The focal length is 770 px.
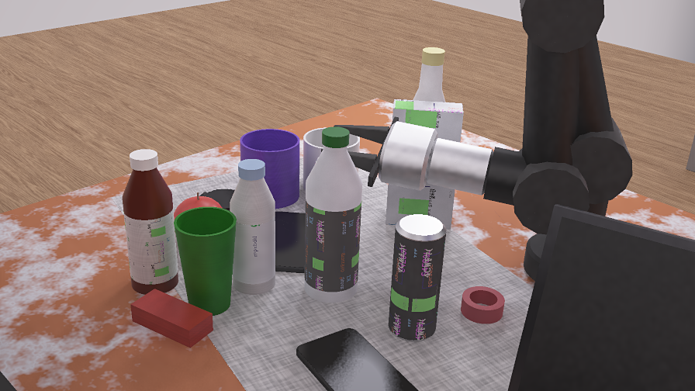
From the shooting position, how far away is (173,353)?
0.809m

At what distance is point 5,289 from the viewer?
0.901 metres

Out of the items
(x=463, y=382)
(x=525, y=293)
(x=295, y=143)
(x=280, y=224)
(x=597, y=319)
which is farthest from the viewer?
(x=295, y=143)

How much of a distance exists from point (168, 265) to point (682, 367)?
21.85 inches

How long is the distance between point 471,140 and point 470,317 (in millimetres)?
549

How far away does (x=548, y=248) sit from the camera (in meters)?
0.680

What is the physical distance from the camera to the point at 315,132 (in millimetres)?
1171

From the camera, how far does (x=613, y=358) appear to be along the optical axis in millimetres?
660

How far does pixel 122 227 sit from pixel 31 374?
303mm

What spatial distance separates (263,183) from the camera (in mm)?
866

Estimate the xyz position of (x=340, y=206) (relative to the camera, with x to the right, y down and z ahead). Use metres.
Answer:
(-0.007, 0.012, 0.845)

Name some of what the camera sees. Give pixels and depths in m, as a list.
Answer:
- bottle (150,226): 0.861 m
- mug (275,161): 1.071 m
- block (172,317): 0.826 m

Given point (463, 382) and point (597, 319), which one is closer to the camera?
point (597, 319)

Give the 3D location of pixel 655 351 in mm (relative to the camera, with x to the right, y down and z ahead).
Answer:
(259, 131, 644)

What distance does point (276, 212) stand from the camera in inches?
42.47

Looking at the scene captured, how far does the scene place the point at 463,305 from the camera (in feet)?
2.900

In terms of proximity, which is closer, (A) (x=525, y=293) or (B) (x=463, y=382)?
(B) (x=463, y=382)

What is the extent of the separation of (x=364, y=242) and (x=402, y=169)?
166mm
